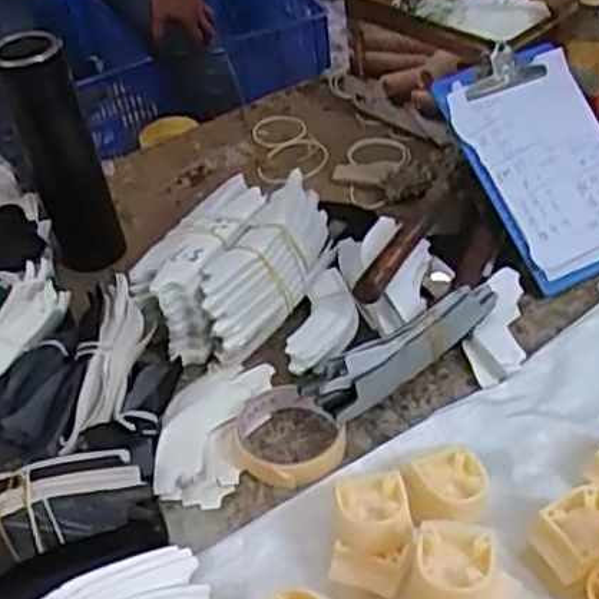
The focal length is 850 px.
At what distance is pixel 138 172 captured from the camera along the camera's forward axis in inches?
37.80

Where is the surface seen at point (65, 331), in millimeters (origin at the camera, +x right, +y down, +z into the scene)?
(-193, 27, 702)

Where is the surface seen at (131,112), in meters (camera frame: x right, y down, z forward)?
(-0.437, -0.486, 2.227)

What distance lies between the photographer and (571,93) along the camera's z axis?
833 mm

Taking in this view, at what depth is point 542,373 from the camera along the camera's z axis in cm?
68.4

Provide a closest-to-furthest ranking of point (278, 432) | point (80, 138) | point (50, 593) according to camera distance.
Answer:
point (50, 593), point (278, 432), point (80, 138)

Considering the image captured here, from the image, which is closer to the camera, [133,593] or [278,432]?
[133,593]

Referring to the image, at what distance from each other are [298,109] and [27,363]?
54.9 cm

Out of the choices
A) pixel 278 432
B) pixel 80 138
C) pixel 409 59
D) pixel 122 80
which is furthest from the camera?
pixel 122 80

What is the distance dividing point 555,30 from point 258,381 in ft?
1.558

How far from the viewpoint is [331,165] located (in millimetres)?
983

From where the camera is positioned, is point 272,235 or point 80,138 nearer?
point 272,235

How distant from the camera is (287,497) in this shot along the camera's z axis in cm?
62.4

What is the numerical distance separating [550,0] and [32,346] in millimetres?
652

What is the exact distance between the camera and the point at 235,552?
59.3 cm

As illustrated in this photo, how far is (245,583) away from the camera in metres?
0.574

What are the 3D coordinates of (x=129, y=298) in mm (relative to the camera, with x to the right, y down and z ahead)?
(-143, 0, 717)

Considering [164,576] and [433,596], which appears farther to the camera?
[164,576]

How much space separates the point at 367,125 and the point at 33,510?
61.8 cm

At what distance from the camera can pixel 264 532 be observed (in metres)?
0.603

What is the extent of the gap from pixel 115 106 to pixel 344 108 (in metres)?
1.285

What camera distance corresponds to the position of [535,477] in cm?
61.2

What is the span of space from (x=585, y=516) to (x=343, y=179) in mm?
492
